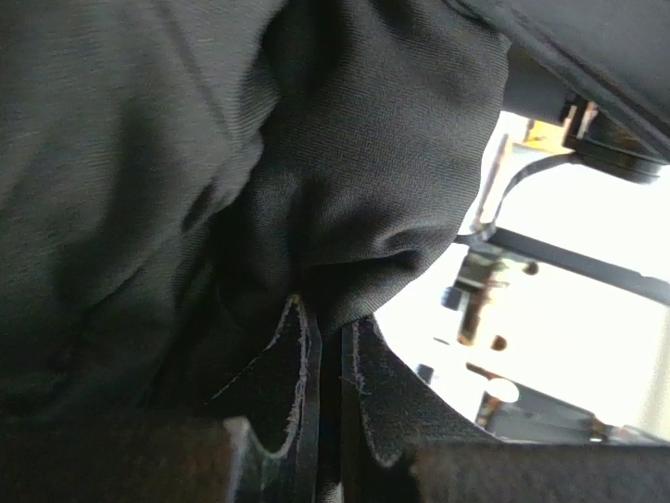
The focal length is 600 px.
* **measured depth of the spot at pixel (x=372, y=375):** 9 cm
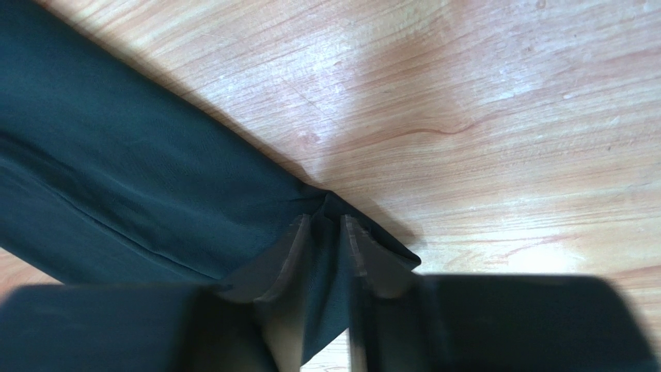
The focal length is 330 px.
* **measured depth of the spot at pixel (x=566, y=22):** 10 cm
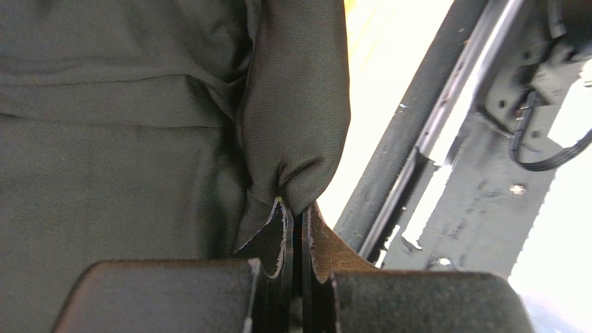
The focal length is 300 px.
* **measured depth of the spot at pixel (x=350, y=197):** 20 cm
